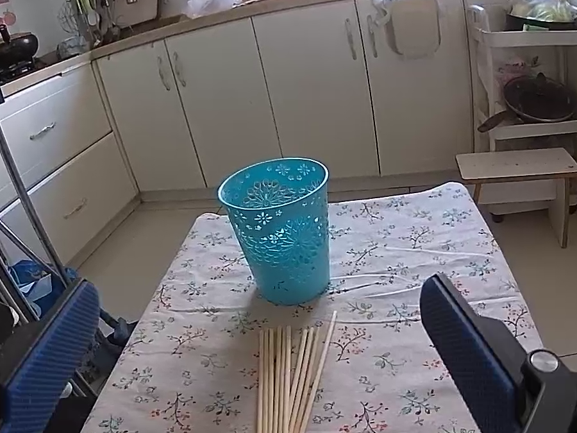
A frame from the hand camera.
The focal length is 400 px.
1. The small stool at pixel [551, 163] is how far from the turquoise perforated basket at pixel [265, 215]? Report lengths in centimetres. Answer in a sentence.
Taking depth into account, the turquoise perforated basket at pixel [265, 215] and the small stool at pixel [551, 163] are 97.8 centimetres apart.
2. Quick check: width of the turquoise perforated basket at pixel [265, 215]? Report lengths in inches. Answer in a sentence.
The turquoise perforated basket at pixel [265, 215] is approximately 4.4 inches in width.
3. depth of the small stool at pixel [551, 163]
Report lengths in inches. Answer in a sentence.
The small stool at pixel [551, 163] lies at roughly 36.4 inches from the camera.
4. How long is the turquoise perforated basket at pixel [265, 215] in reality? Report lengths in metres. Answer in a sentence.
Based on the photo, the length of the turquoise perforated basket at pixel [265, 215] is estimated at 0.194 metres.
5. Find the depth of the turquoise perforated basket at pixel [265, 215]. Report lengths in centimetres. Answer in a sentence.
The z-distance from the camera to the turquoise perforated basket at pixel [265, 215] is 43.3 centimetres.
